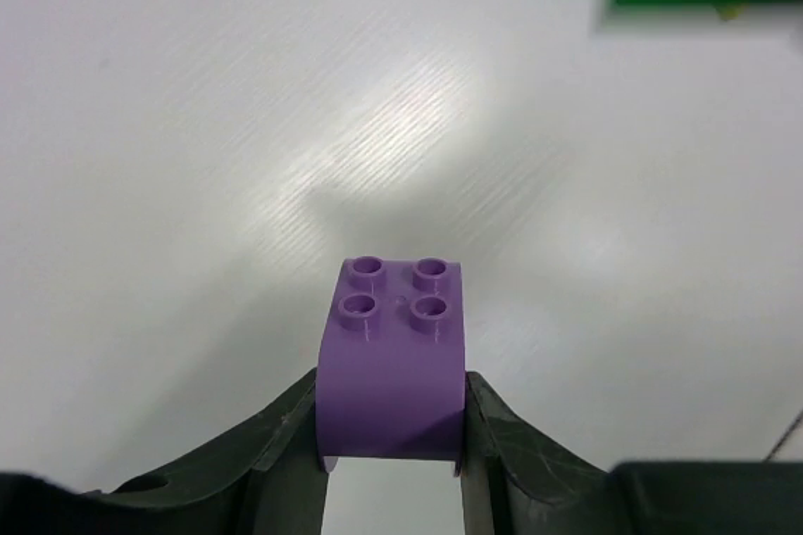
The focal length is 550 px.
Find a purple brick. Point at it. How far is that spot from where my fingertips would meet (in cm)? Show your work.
Where the fingertips would meet: pixel (393, 381), depth ≈ 14.9 cm
Purple brick: pixel (390, 362), depth ≈ 12.6 cm
Ahead = object depth − fingertip depth = 12.6 − 14.9 = -2.3 cm
Right of the fingertips ≈ 0.0 cm
Down from the fingertips ≈ -0.7 cm
Straight-line distance = √(ahead² + right² + down²) = √((-2.3)² + 0.0² + (-0.7)²) = 2.4 cm
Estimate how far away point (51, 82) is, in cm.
27.4
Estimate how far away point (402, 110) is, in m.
0.329
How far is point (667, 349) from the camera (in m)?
0.404
